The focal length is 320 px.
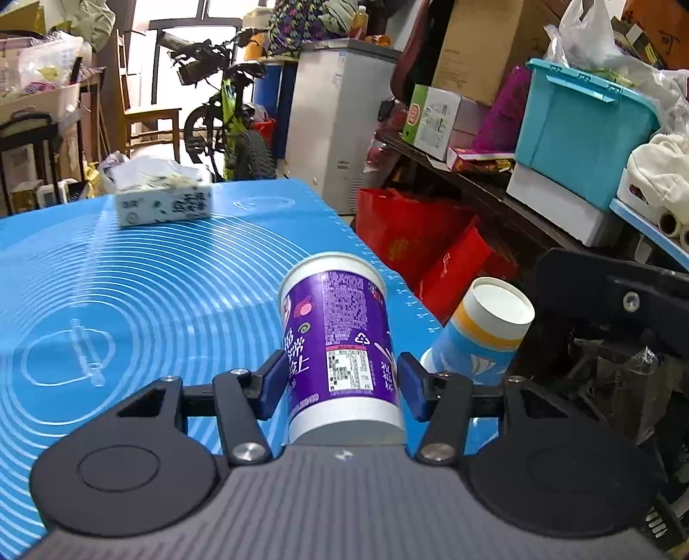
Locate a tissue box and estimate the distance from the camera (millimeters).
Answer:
[164, 203], 343 millimeters

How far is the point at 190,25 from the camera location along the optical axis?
1.785 m

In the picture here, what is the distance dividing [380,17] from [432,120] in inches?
46.36

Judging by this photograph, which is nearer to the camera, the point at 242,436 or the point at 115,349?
the point at 242,436

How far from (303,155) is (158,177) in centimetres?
129.0

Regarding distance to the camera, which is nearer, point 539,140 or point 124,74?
point 539,140

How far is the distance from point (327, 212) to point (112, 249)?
29.4cm

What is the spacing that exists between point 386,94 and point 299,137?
0.559 m

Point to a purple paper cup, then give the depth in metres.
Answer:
(340, 340), 0.139 metres

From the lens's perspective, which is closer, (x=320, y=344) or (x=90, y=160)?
(x=320, y=344)

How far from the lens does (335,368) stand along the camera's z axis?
0.425 ft

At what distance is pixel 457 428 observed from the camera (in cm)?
6.8

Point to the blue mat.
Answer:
[129,293]

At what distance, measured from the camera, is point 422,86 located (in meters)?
0.864

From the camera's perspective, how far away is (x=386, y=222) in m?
0.970

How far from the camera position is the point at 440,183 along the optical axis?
41.81 inches

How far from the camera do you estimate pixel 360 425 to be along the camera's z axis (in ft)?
0.372

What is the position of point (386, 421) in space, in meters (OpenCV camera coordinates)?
(0.015, 0.054, 0.115)

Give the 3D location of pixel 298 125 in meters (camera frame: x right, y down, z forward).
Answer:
(-0.247, -0.815, 1.538)

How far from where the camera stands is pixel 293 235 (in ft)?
1.259
